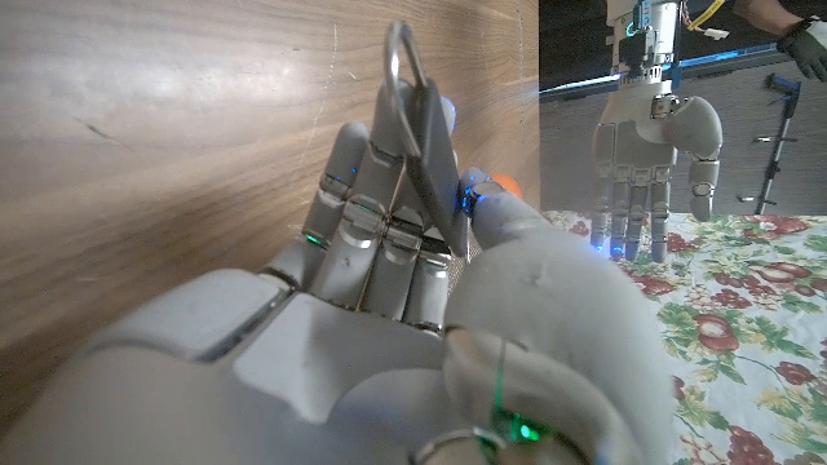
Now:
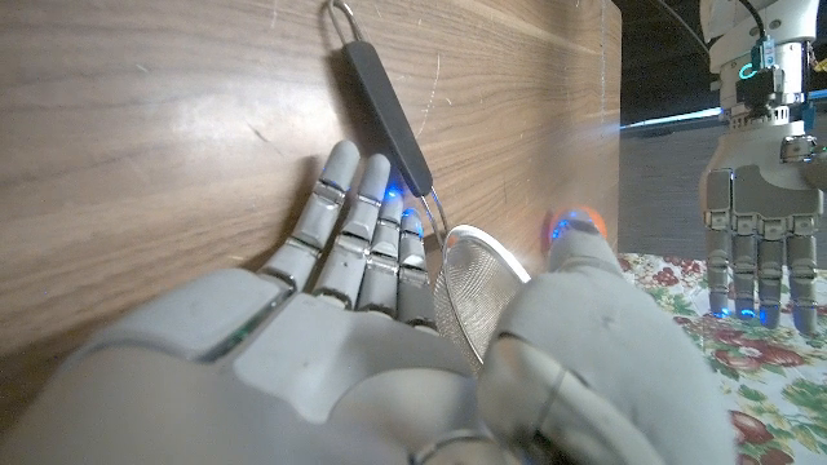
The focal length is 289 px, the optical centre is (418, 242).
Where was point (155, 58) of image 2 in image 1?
out of view
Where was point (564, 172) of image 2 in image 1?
[485, 141]
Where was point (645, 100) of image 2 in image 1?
[562, 64]
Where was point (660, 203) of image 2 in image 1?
[577, 162]
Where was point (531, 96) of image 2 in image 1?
[446, 66]
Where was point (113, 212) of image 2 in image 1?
out of view
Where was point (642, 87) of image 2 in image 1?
[561, 51]
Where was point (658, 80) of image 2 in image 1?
[573, 45]
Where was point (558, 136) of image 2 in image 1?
[478, 105]
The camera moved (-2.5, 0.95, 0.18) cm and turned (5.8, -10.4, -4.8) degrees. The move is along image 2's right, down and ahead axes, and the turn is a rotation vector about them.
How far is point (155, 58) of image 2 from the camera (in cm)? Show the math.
In image 1: out of view, so can't triangulate
Estimated depth ≈ 10.9 cm
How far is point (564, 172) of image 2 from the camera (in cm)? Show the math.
In image 1: (485, 141)
Lens distortion: small
With the camera's turn undone = (485, 141) rotated by (-5.8, 10.4, 4.8) degrees = (548, 176)
Shift in x = 548 - 564 = -16 px
Pixels from centre = 548 - 418 = 130 px
Depth = (focal length × move right - pixels from centre × move ahead) / shift = (289 × (-2.5) - 130 × 0.18) / (-16) = (-722.5 - 23.4) / (-16) = -745.9 / (-16) = 46.6 cm
